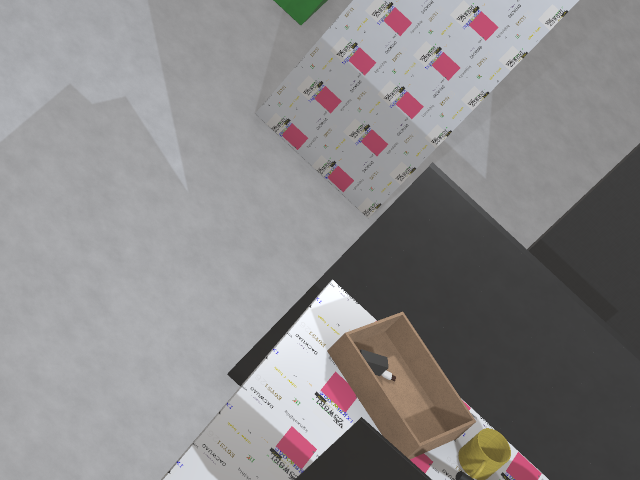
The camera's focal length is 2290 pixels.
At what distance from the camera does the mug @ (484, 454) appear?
5.04 m
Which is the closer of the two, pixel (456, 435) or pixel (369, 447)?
pixel (369, 447)
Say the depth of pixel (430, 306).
5.51 m
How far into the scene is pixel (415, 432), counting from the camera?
5.06 m
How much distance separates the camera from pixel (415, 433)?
5.06 m
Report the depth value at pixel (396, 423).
4.97 m
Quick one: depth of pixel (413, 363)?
5.16 m
